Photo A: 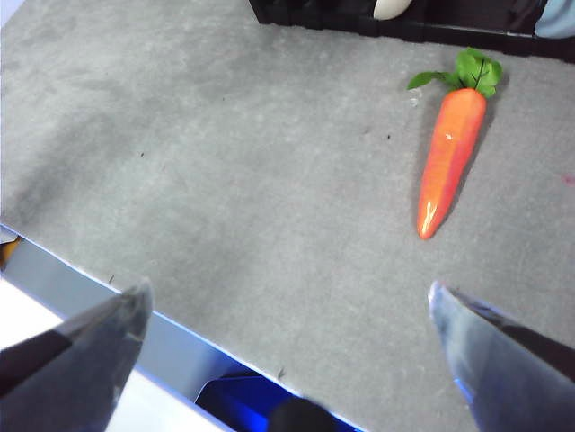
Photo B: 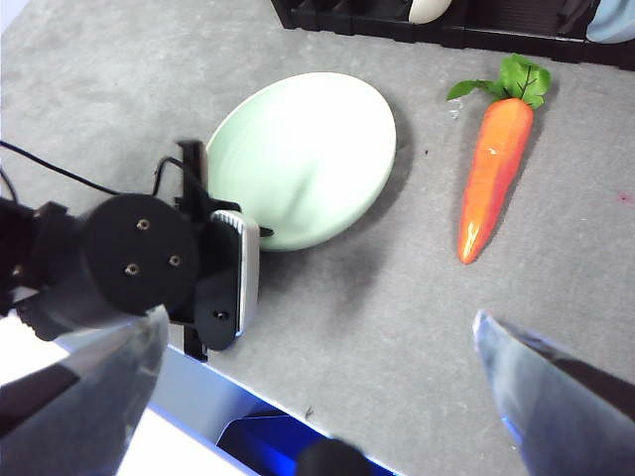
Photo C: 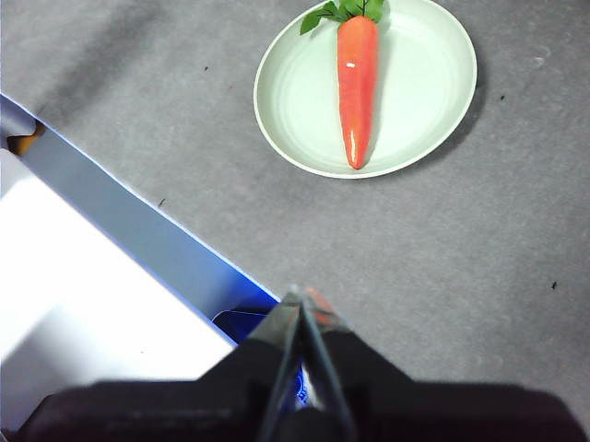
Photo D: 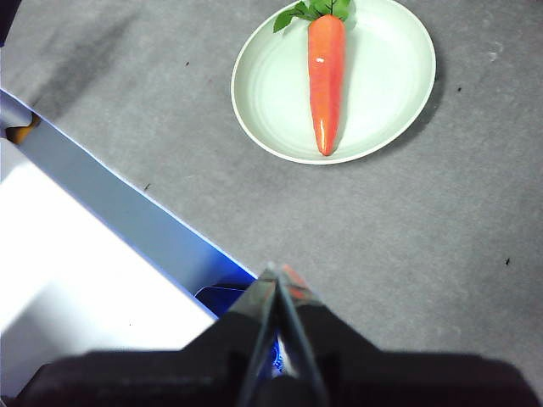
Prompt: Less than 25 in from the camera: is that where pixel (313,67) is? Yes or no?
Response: yes

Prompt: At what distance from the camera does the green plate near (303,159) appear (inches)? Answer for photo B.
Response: 17.7 in

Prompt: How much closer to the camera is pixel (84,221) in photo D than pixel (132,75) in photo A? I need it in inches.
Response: 5.9 in

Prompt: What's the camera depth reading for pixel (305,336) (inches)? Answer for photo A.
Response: 13.9 in

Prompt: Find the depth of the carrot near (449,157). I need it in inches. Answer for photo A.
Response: 13.9 in

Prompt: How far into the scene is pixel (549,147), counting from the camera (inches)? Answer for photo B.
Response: 14.8 in

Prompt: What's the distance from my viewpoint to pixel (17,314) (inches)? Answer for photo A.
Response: 18.1 in

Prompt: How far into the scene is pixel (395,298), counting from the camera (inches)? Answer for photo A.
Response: 13.6 in

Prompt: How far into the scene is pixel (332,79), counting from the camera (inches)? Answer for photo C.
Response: 16.1 in

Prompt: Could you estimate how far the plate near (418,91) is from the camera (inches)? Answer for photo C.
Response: 15.0 in

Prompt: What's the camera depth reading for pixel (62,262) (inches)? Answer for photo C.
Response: 16.5 in

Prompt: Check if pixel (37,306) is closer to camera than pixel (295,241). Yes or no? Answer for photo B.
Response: yes

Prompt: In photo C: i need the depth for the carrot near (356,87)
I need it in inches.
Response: 14.3 in

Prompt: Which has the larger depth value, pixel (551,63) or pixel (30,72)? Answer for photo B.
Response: pixel (30,72)

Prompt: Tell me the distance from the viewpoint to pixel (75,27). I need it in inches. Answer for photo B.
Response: 27.2 in

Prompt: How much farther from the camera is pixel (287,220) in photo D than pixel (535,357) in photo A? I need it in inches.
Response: 10.9 in

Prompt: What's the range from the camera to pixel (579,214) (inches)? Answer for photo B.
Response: 13.6 in

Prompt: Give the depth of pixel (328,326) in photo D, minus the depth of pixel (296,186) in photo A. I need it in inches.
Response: -12.9 in

